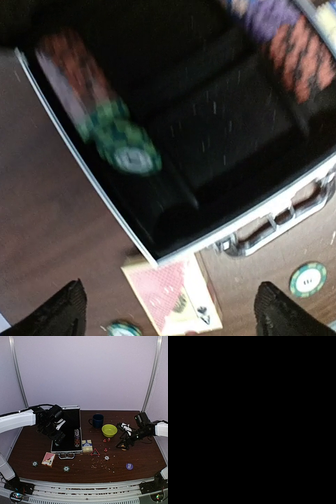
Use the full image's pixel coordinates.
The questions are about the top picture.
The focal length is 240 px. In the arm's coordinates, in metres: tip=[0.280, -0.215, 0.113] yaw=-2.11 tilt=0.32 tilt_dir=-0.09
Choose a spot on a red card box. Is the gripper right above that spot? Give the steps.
Red card box: pixel (172, 302)
Spot straight below the gripper: (184, 236)
Offset right in the picture ≈ -0.010 m
Offset up in the picture ≈ -0.073 m
Picture right, in the arm's axes = (cos(yaw), sin(yaw)) = (cos(-2.11), sin(-2.11)) = (-0.513, -0.858)
Picture up, in the arm's axes = (-sin(yaw), cos(yaw)) = (0.858, -0.513)
Move = offset right × picture right + offset up × picture up = -0.010 × (-0.513, -0.858) + (-0.073) × (0.858, -0.513) = (-0.058, 0.046) m
New position = tip + move = (0.280, -0.215) + (-0.058, 0.046) = (0.222, -0.169) m
Distance to move = √((-0.058)² + 0.046²) = 0.074 m
Lined up (within 0.02 m)? 0.074 ≥ 0.02, so no
